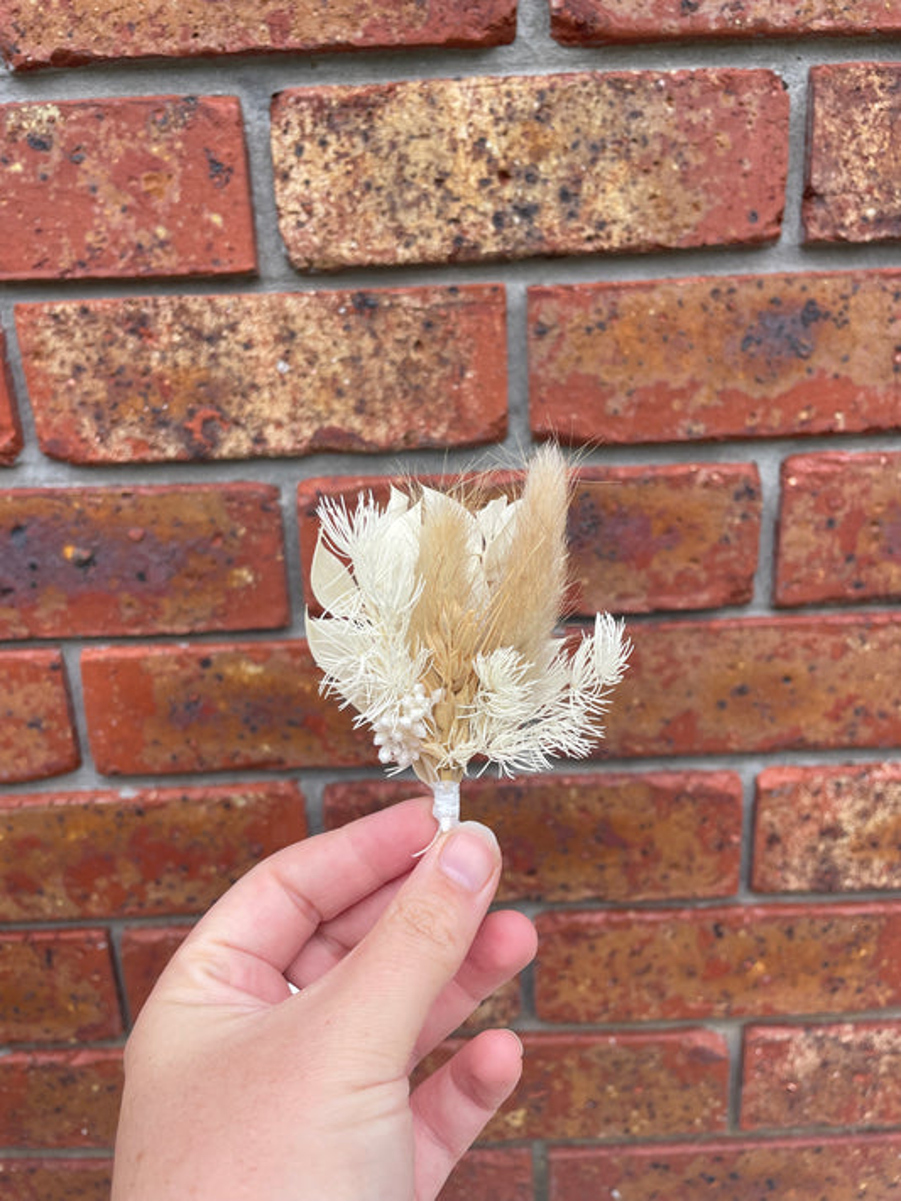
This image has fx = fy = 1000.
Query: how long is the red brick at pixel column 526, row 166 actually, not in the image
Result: approx. 0.228 metres
